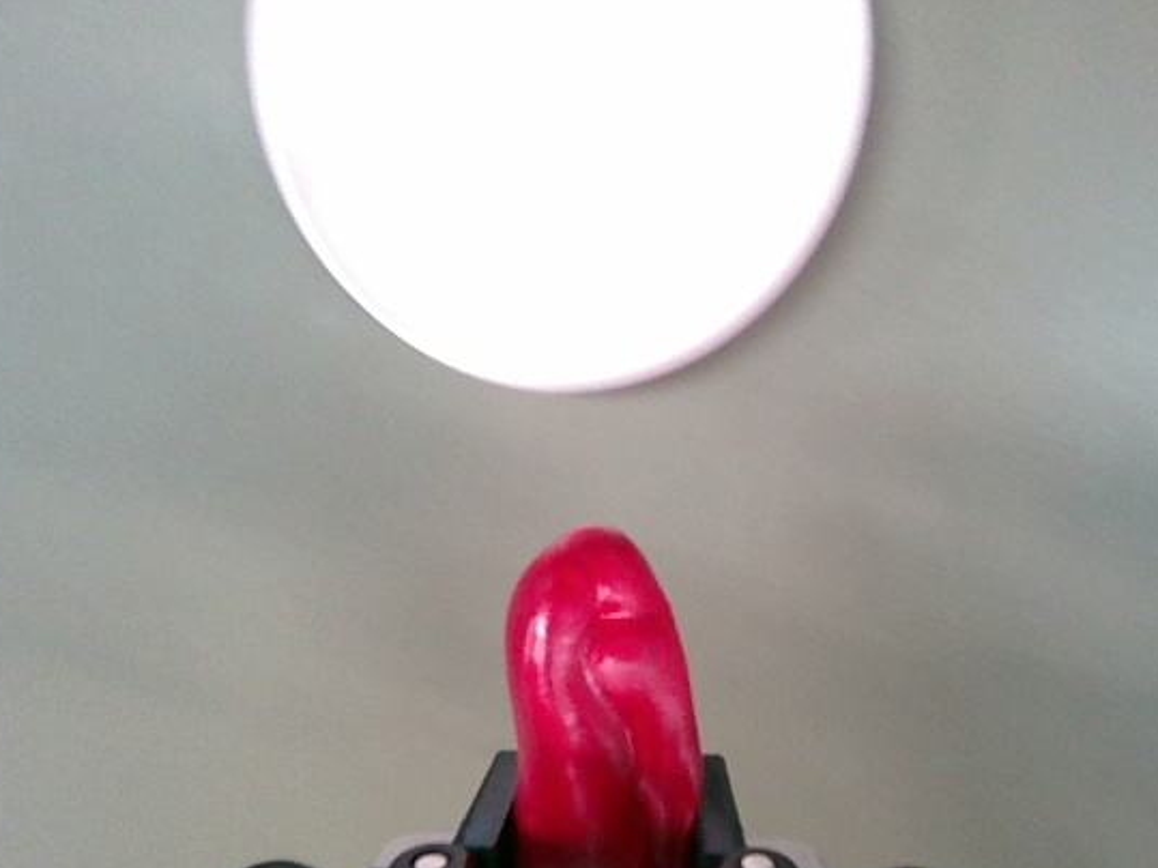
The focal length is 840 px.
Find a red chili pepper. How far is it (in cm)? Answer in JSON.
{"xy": [609, 757], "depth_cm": 12.3}
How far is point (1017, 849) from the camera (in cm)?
33.2
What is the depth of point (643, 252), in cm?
28.8
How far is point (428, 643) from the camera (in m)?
0.348
